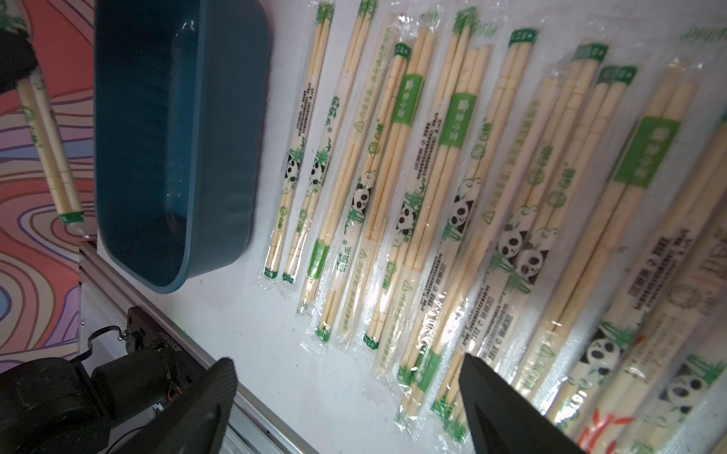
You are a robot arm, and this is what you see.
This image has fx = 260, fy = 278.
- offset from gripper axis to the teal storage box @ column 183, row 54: Left: 181 mm / up: 120 mm.
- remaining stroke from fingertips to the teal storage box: 249 mm.
